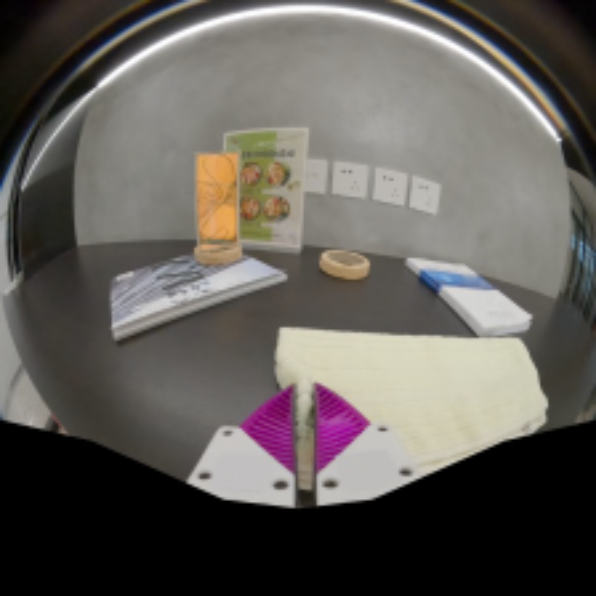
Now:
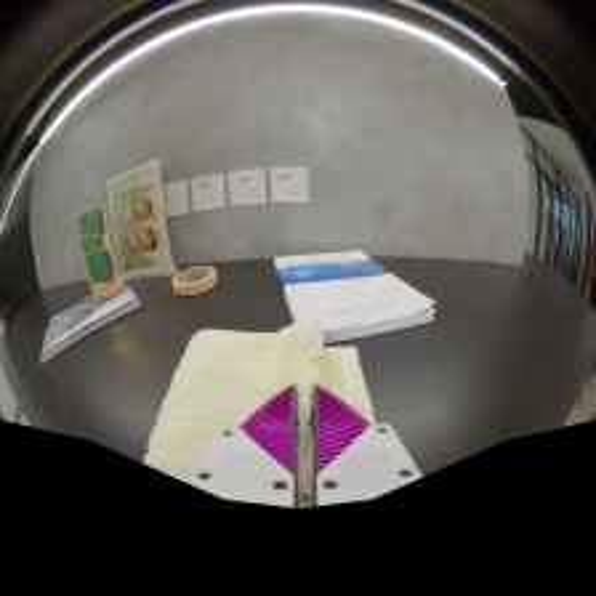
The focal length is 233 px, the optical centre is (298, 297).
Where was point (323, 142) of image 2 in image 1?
[453, 166]
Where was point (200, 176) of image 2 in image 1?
[344, 161]
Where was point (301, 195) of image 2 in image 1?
[432, 207]
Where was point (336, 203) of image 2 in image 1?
[455, 221]
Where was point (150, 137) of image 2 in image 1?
[285, 101]
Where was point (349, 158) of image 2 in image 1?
[469, 186]
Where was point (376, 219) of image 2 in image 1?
[478, 242]
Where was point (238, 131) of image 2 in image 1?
[386, 131]
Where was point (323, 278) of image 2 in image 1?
[461, 285]
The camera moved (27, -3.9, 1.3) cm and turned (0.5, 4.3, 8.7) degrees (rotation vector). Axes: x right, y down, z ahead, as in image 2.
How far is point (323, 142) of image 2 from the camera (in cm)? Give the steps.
Match in image 1: (453, 166)
Lens distortion: too large to triangulate
Depth by eye ≈ 46.7 cm
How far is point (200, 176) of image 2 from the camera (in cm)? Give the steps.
Match in image 1: (344, 161)
Lens distortion: too large to triangulate
Depth by eye ≈ 49.2 cm
